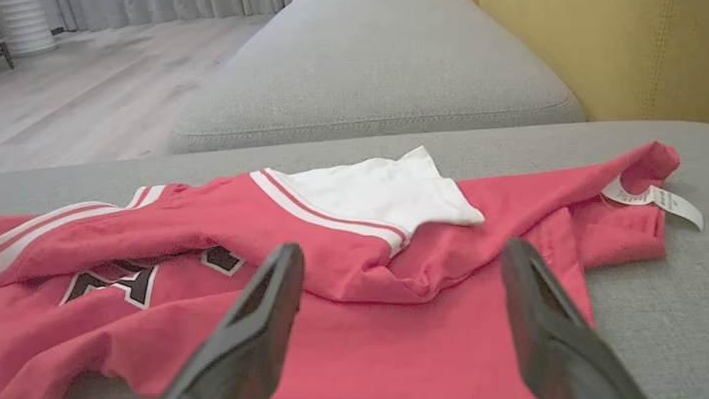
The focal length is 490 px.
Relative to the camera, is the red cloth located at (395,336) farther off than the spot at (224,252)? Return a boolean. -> false
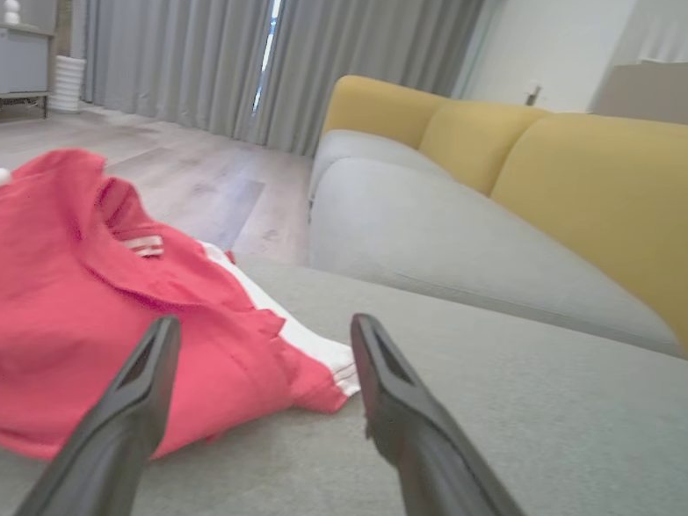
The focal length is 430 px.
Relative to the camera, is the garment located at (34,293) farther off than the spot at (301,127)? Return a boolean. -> false
